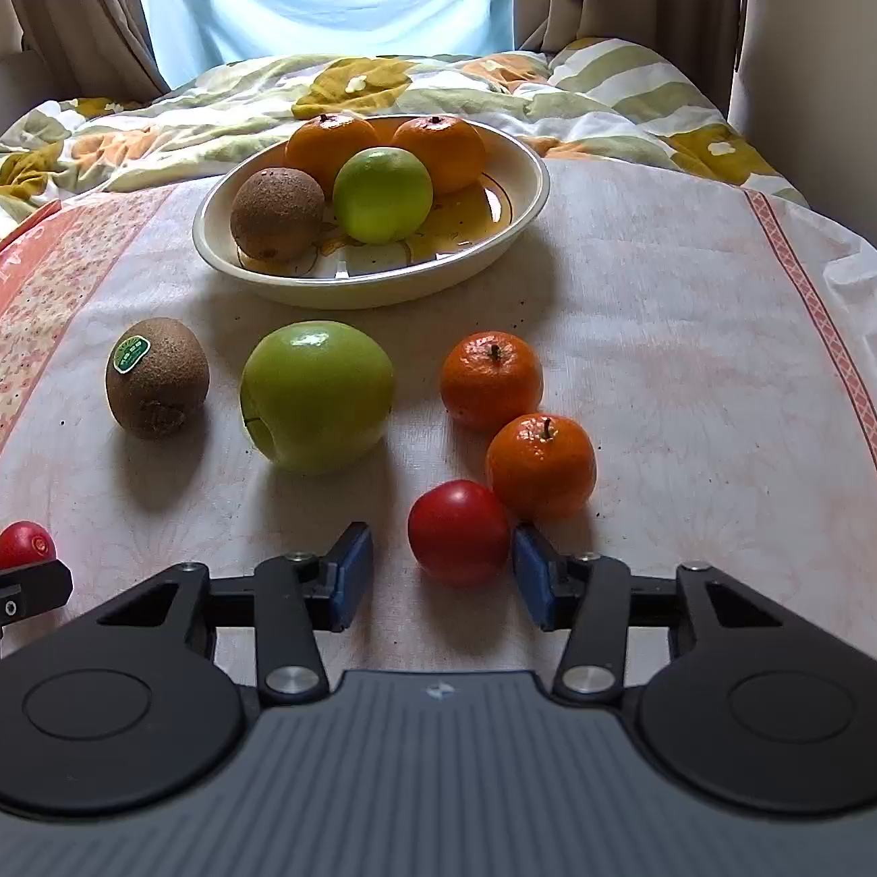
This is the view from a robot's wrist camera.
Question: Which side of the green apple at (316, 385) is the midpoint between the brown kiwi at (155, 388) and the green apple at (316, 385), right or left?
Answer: left

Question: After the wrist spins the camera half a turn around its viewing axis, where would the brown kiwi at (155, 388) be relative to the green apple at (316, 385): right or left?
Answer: right

